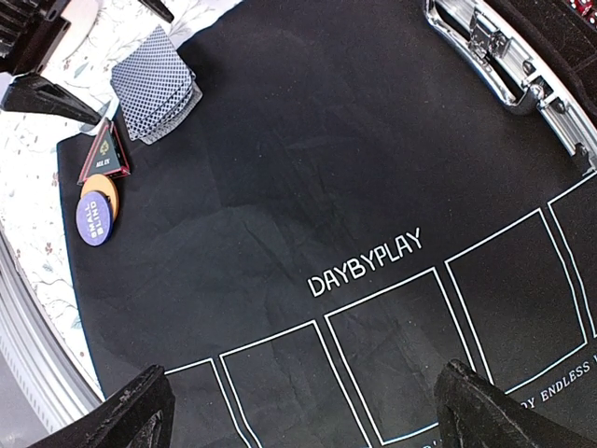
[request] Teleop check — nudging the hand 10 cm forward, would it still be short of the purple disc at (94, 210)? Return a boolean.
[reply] true
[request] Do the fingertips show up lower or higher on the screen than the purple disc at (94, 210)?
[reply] lower
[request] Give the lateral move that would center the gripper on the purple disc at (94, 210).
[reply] left 17.6 cm
